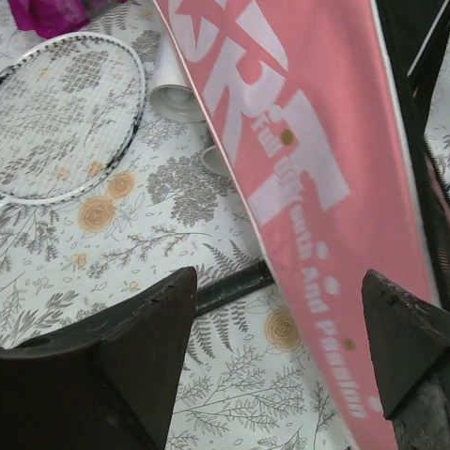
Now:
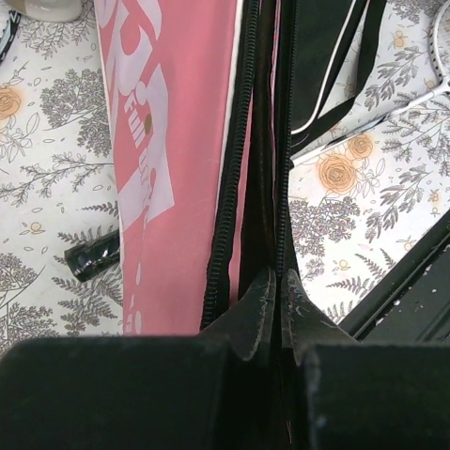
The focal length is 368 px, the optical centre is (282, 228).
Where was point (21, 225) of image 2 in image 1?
[122, 284]
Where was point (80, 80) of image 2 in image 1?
[177, 165]
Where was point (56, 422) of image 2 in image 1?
on the gripper
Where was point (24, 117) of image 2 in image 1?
[134, 196]
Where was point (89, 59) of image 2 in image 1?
[186, 148]
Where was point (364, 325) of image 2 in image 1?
hidden
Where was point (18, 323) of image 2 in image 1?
hidden
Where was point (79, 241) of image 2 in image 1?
hidden
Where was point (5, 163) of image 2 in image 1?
[117, 233]
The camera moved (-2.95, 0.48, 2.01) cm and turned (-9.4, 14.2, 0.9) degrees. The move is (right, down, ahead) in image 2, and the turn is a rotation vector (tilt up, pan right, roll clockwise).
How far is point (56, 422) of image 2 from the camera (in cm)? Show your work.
Same point in image 1: it moves with the camera, so can't triangulate
Estimated depth: about 3.0 cm
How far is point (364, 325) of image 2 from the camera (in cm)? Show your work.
Same point in image 1: hidden, so can't triangulate
Estimated depth: about 35.3 cm
